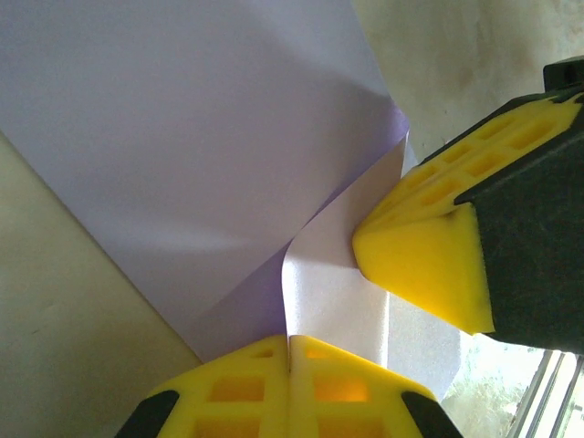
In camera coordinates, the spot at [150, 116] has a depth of 7.5cm.
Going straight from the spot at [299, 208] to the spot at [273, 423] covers 5.6cm.
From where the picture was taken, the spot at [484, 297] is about 8.1cm away.
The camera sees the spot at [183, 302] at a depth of 8.0cm.
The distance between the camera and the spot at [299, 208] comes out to 9.8cm.
